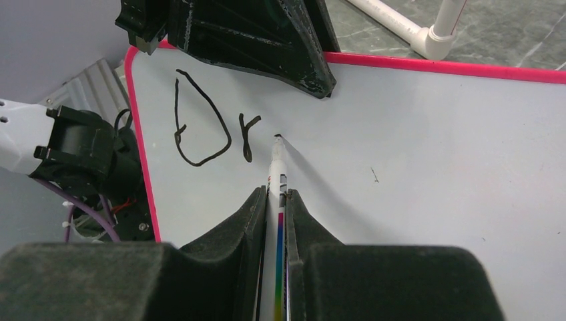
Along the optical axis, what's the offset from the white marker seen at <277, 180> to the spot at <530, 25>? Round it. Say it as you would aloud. twenty-six centimetres
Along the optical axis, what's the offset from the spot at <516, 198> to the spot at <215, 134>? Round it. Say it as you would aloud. five centimetres
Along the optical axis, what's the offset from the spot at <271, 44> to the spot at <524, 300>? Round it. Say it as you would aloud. three centimetres
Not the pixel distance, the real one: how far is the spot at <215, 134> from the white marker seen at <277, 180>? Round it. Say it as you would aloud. eight centimetres
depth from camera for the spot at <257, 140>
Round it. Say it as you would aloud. nineteen centimetres
